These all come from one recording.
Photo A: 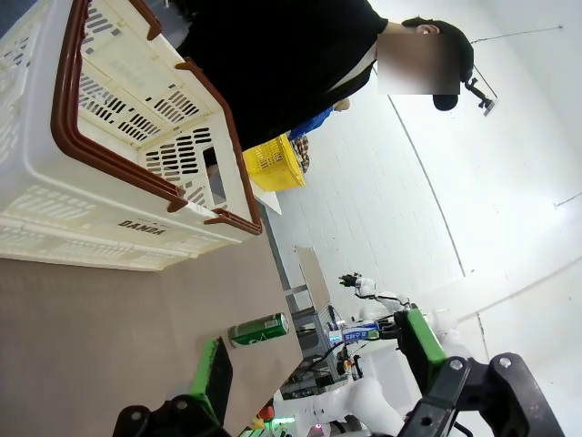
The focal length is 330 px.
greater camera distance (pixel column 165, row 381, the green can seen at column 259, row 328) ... green can seen at column 259, row 328
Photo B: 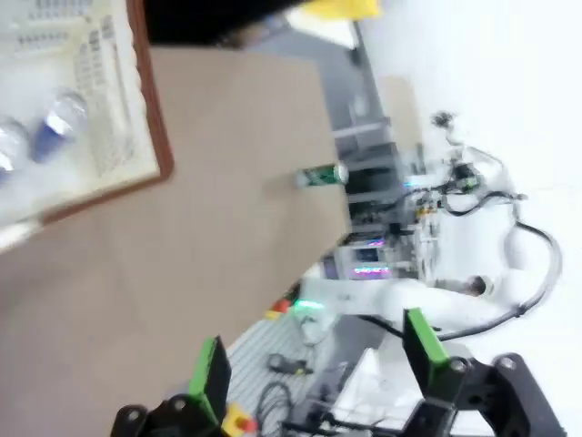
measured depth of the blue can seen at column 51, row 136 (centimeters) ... 21.1
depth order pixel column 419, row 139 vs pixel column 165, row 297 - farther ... pixel column 419, row 139
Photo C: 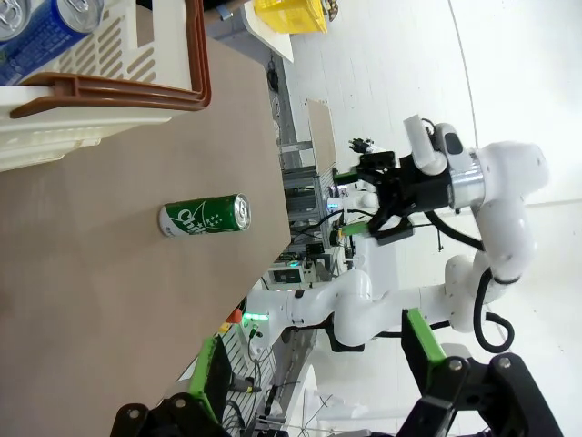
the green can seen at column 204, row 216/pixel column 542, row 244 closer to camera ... green can seen at column 204, row 216
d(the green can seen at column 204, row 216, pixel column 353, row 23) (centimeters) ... 477.8
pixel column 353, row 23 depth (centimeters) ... 401.4
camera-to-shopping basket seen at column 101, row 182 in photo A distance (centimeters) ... 19.8
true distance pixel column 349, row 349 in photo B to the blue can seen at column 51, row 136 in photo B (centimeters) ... 332.2
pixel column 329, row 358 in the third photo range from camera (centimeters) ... 367.7
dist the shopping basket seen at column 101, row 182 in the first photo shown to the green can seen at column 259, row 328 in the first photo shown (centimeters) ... 55.1
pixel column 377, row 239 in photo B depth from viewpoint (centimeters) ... 292.0
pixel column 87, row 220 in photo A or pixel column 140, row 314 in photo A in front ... pixel column 87, row 220 in photo A
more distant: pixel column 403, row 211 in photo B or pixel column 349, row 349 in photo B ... pixel column 349, row 349 in photo B
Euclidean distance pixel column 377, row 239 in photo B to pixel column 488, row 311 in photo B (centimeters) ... 220.5
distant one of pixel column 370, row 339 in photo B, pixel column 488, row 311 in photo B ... pixel column 370, row 339 in photo B
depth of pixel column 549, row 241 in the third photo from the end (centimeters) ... 377.5
